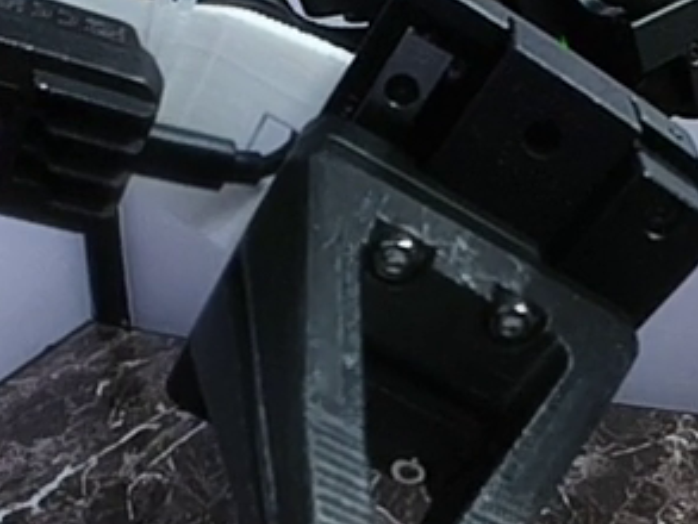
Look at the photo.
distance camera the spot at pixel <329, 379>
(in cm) 10.5 centimetres
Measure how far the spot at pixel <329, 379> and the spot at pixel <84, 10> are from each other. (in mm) 81 millimetres
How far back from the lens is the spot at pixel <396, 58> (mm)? 135 millimetres
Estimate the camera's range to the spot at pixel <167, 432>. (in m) 0.636 metres
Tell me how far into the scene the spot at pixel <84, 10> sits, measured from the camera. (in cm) 13.6 centimetres
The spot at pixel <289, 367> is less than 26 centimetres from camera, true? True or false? true
